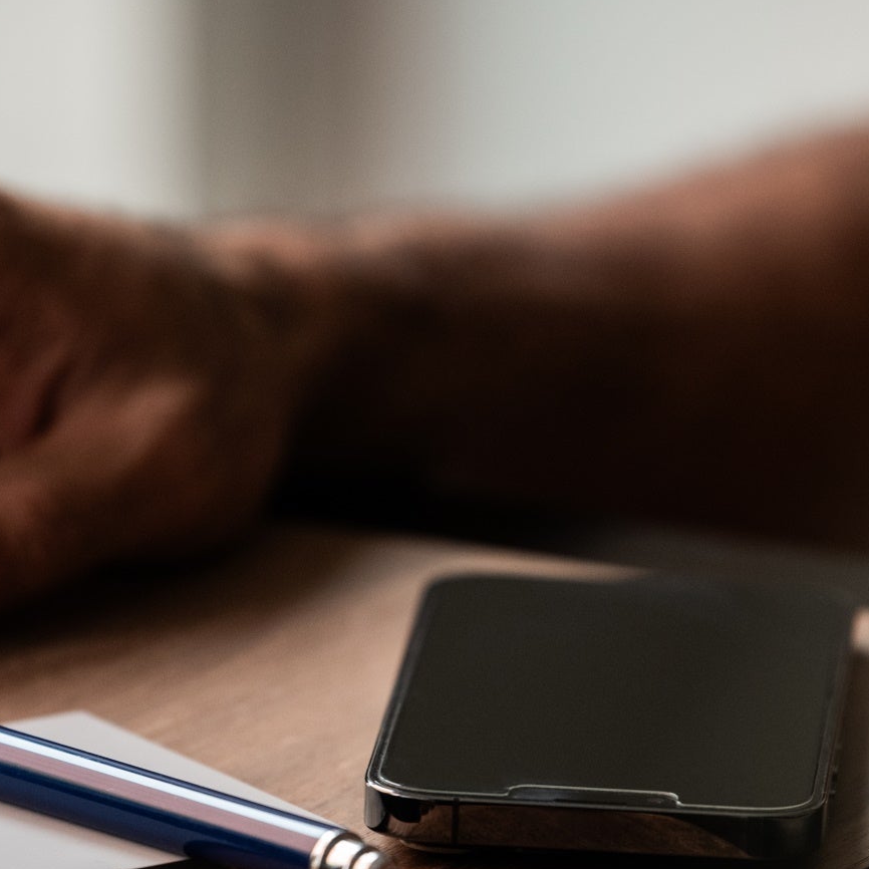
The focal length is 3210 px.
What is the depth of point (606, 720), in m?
0.55
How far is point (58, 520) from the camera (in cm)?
67.4
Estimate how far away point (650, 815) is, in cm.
52.1
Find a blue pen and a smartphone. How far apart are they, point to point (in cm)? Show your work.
Blue pen: at (90, 790), depth ≈ 53.3 cm
Smartphone: at (614, 718), depth ≈ 55.5 cm
Gap in the image plane ≈ 8.9 cm
Depth gap = 55.5 - 53.3 = 2.2 cm
Straight-line distance = √(gap in the image plane² + depth gap²) = √(8.9² + 2.2²) = 9.2 cm
